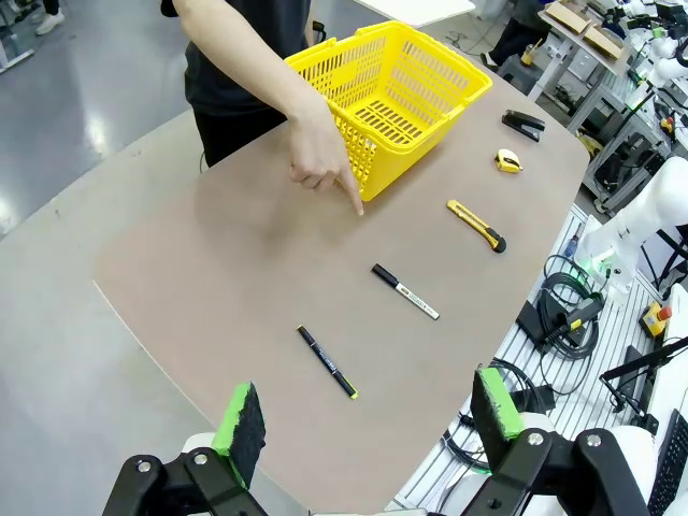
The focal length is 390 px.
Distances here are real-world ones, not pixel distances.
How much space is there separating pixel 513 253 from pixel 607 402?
1.634 ft

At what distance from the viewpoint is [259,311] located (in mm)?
571

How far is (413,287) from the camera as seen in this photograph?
64.3 cm

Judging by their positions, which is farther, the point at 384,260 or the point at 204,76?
the point at 204,76

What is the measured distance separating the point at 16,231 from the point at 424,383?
6.183 ft

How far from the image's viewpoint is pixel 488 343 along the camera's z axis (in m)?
0.624

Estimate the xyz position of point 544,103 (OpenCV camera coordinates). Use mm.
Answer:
(1622, -1260, 2647)

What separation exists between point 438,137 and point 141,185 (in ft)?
4.876

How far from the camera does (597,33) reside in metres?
1.704

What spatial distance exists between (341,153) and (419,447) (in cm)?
43.2

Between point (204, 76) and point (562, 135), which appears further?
point (562, 135)

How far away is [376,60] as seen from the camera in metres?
0.753

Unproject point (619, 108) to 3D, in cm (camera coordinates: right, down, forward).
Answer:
(155.3, -85.6, 165.8)

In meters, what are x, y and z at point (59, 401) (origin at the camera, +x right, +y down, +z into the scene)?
(-1.067, 0.531, 1.131)

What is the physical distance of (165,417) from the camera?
48.21 inches

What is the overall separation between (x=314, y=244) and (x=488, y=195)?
15.88 inches

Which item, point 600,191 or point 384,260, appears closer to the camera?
point 384,260

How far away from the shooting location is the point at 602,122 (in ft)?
7.538

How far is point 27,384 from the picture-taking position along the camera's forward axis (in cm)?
111.6

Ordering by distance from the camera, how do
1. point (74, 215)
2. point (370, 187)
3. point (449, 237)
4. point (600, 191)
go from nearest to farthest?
point (370, 187) < point (449, 237) < point (74, 215) < point (600, 191)

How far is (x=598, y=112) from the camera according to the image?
230.0 cm

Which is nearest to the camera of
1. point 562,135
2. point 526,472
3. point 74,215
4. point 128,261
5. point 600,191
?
point 526,472

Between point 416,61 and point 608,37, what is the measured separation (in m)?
2.225
